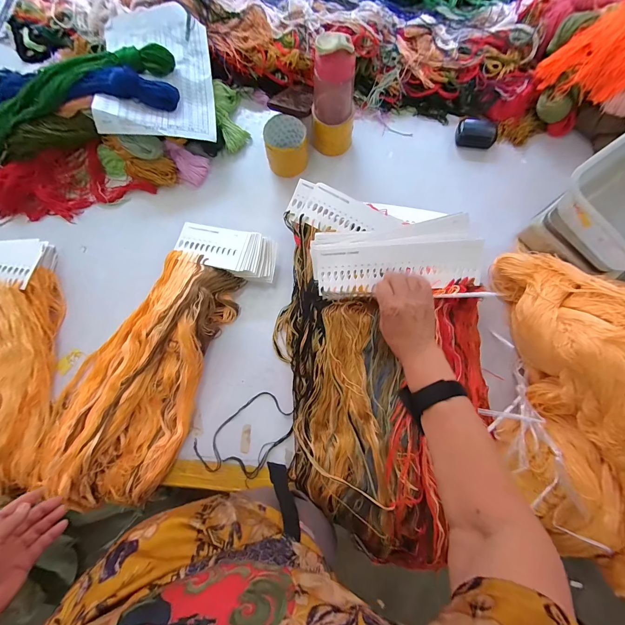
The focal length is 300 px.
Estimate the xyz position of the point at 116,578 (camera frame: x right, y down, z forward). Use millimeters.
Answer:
(-179, 242, 269)

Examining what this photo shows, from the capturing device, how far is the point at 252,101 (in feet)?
2.159

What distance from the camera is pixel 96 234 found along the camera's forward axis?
2.029 ft

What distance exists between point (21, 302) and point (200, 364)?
13.25 inches

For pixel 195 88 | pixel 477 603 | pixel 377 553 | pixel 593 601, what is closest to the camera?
pixel 477 603

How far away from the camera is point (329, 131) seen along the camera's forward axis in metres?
0.577

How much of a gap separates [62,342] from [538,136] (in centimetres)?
105.9

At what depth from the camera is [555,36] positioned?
56.0cm

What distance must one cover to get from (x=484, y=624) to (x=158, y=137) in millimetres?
784

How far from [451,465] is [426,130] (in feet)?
2.119

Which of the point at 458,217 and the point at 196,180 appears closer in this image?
the point at 458,217

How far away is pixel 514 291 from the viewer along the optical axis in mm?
536

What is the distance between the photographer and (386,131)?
63.5cm

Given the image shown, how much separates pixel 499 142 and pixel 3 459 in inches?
43.66

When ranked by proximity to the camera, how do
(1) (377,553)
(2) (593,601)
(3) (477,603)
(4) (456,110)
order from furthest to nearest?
(2) (593,601) → (4) (456,110) → (1) (377,553) → (3) (477,603)

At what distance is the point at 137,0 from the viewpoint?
2.002 ft

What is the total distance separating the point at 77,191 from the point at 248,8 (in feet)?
1.703

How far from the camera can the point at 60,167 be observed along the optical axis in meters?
0.599

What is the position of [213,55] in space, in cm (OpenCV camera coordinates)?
(-20.6, -53.5, 61.3)

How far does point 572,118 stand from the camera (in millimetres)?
614

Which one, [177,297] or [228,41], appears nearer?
[177,297]

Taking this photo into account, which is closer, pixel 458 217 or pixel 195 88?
pixel 458 217

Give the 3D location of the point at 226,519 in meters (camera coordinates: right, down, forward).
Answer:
(-0.094, 0.226, 0.322)
